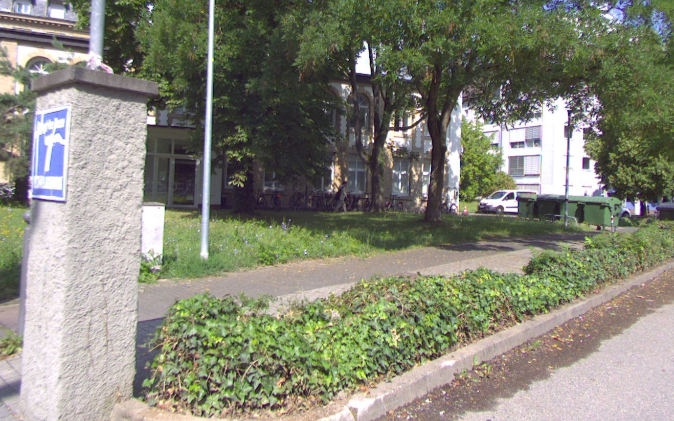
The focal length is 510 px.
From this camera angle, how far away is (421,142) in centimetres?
3091

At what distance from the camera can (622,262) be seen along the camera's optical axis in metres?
8.29

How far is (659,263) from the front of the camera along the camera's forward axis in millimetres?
10535

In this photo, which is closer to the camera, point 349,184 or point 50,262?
point 50,262

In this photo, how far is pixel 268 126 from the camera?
1324cm

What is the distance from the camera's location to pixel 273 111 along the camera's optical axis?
13.4m

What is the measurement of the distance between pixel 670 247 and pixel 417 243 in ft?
17.4

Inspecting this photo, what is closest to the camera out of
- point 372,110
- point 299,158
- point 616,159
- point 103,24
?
point 103,24

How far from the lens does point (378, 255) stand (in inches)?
387

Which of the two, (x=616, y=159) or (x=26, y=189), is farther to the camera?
(x=616, y=159)

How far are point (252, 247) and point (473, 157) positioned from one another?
132 ft

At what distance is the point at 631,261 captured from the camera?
8905 millimetres

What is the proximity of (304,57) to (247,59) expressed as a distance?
150 inches

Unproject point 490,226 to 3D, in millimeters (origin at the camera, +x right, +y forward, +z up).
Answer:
(5260, 17882, -511)

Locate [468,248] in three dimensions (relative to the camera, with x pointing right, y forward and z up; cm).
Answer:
(285, 1133, -78)

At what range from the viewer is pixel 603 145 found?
3948 centimetres

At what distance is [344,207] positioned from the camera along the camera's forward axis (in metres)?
25.7

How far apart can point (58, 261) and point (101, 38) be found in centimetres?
485

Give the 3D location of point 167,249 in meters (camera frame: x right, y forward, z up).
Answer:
(-2.80, 8.33, -0.62)

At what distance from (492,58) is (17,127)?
51.8ft

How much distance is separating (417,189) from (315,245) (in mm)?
22065

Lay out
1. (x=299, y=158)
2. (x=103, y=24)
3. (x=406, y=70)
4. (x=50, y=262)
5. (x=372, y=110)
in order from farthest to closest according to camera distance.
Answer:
(x=372, y=110) → (x=299, y=158) → (x=406, y=70) → (x=50, y=262) → (x=103, y=24)

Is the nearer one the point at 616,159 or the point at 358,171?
the point at 358,171
